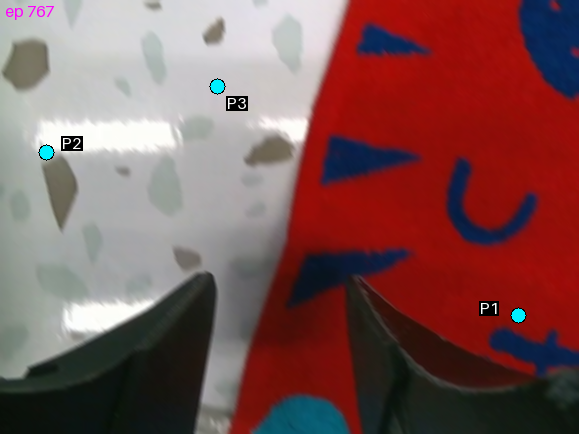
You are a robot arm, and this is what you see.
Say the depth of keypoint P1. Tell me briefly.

Depth: 17.9 centimetres.

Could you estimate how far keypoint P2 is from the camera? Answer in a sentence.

Keypoint P2 sits about 15.7 centimetres away.

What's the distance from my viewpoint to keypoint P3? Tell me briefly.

Approximately 15.9 centimetres.

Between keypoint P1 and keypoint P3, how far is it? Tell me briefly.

Roughly 15.5 centimetres.

